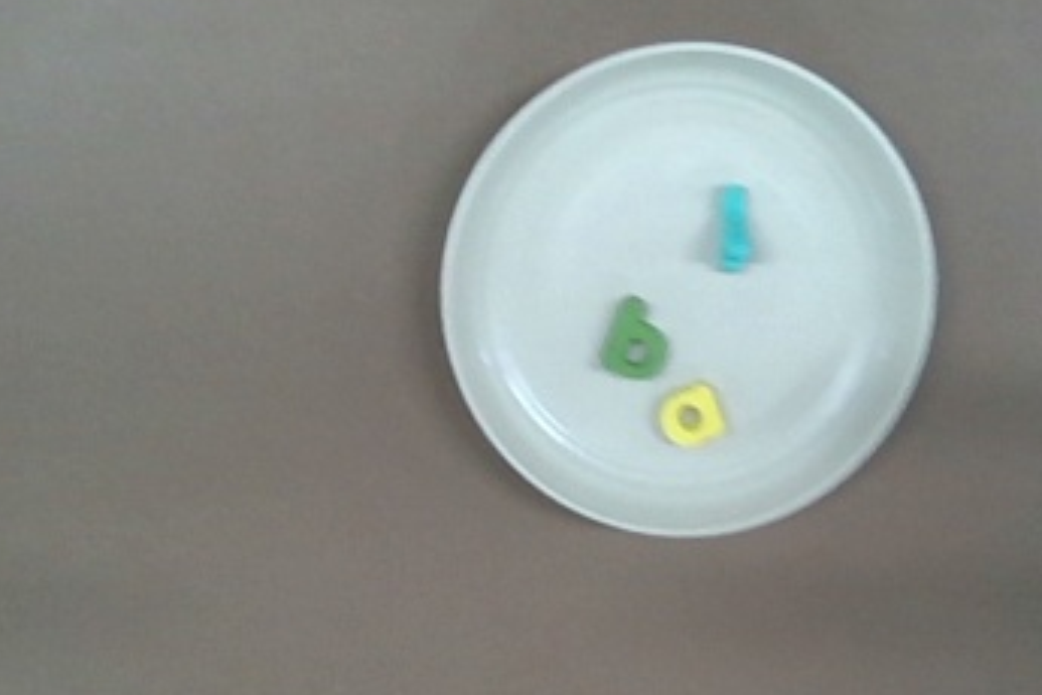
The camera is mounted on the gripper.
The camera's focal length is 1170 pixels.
What's the actual width across the beige plate at <521, 409>, in inches? -> roughly 7.8 inches
